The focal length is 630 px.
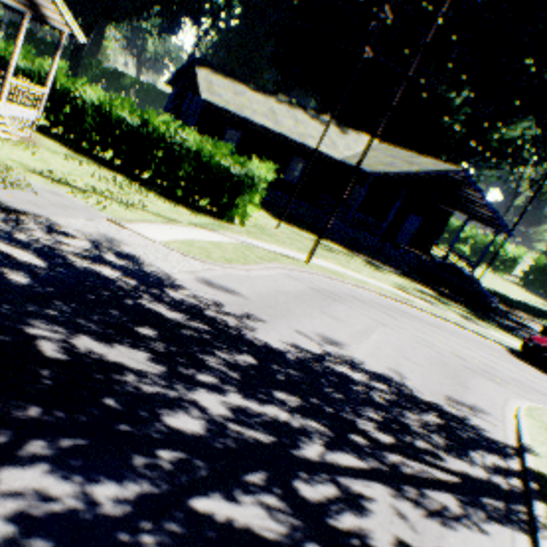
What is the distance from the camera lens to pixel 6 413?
22.2 ft

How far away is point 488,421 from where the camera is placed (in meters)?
17.0

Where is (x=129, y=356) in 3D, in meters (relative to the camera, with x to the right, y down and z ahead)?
(-2.37, 1.35, 10.04)

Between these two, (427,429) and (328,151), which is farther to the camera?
(328,151)

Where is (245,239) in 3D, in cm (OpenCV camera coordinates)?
(-129, -127, 2631)

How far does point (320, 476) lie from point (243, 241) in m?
16.9

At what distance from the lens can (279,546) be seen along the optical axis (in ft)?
23.3

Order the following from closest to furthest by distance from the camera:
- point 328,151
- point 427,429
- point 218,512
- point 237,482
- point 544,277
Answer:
point 218,512 → point 237,482 → point 427,429 → point 328,151 → point 544,277

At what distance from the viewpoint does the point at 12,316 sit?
9302 millimetres

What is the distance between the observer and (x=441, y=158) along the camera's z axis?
64.9m

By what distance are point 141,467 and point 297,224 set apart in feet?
116

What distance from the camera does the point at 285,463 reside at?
9.19 m

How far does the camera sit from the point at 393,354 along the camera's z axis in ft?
63.2

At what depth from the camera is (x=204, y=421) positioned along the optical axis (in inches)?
360

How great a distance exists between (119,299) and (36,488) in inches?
272

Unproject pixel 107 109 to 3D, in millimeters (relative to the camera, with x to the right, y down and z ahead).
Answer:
(-8400, -8100, 31787)

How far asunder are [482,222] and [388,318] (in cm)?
2306

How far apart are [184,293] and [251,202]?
586 inches

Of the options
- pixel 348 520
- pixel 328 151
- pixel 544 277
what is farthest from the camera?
pixel 544 277

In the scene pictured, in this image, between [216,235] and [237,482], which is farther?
[216,235]

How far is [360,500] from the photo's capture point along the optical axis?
925 centimetres

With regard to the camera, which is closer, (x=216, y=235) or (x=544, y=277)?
(x=216, y=235)

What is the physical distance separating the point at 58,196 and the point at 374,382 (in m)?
10.7
